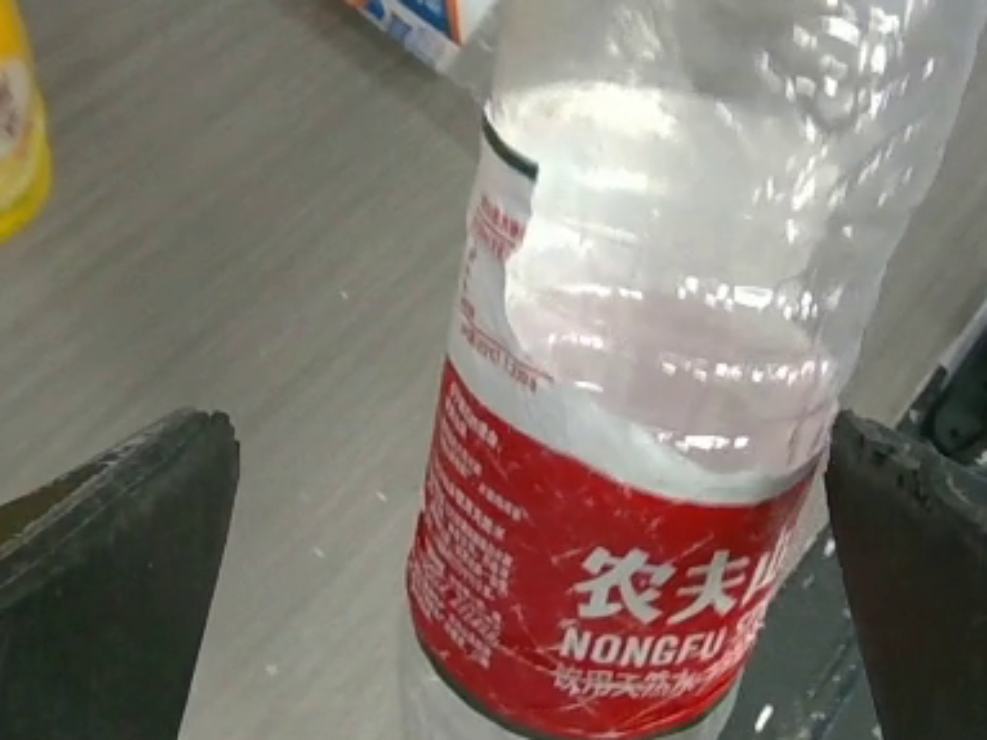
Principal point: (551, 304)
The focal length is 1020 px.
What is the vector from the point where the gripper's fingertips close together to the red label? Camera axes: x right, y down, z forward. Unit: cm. [0.9, 2.4, -1.0]
